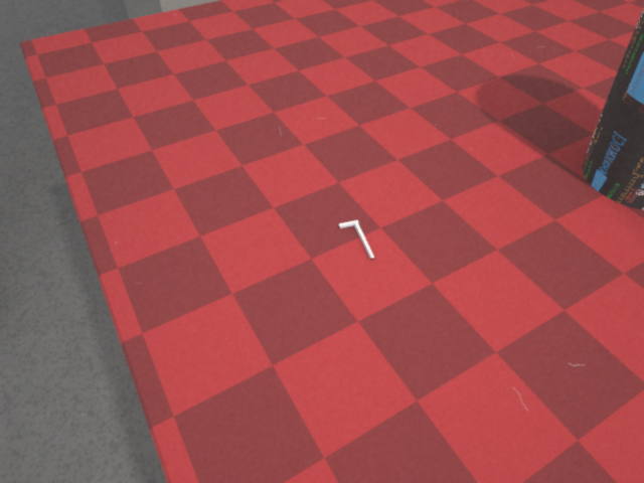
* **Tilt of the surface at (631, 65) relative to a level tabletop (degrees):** 86
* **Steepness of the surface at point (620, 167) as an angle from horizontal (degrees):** 84
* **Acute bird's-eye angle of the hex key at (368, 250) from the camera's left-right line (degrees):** 74
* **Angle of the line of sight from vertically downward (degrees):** 42
